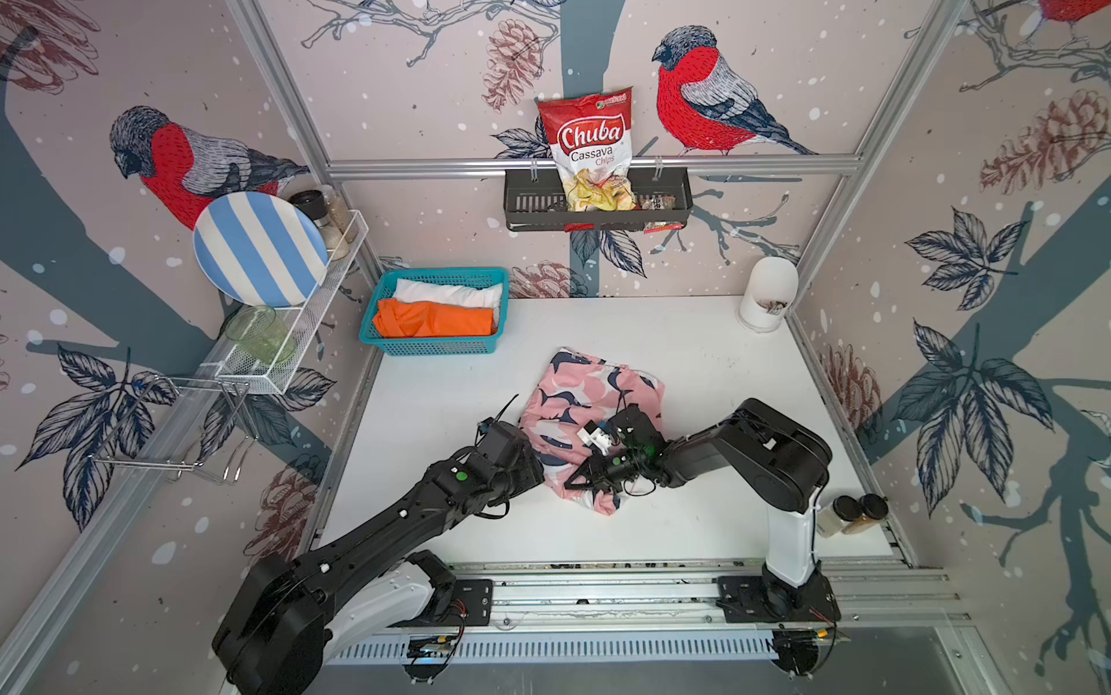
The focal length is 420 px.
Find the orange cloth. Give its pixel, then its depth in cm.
(392, 317), 108.1 cm
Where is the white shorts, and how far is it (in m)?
(489, 298), 1.139 m
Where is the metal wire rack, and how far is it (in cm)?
(212, 432), 68.3 cm
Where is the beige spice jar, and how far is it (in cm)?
(338, 211), 86.5 cm
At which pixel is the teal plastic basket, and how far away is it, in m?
(447, 311), 1.118 m
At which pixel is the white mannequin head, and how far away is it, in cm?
(773, 280), 112.1 cm
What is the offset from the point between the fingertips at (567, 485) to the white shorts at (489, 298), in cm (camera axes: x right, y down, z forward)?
-21.1, -41.1, 26.3
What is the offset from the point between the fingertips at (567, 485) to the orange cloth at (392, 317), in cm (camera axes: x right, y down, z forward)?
-45.0, -35.7, 20.5
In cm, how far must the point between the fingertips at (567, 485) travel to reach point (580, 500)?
5.0
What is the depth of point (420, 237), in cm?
111.4
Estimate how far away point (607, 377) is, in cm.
104.8
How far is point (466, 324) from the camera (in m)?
1.088
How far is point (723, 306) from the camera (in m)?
1.218
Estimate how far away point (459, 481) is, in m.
0.589
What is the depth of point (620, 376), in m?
1.048
